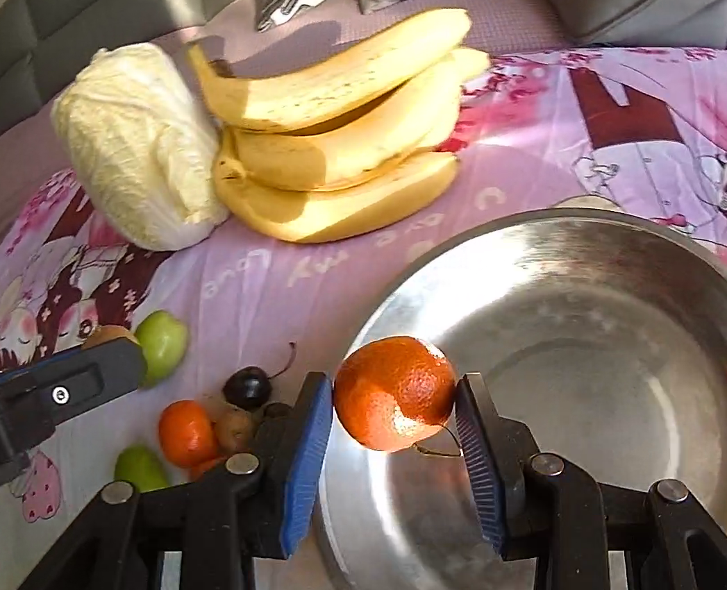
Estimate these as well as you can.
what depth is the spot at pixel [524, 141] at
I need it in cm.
~28.3cm
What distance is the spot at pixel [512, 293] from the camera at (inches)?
~8.7in
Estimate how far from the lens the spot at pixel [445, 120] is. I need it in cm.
~28.5cm
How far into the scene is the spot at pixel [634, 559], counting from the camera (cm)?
~6.0cm
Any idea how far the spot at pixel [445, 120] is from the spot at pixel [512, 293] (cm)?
~14.3cm
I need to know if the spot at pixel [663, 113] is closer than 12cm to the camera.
no
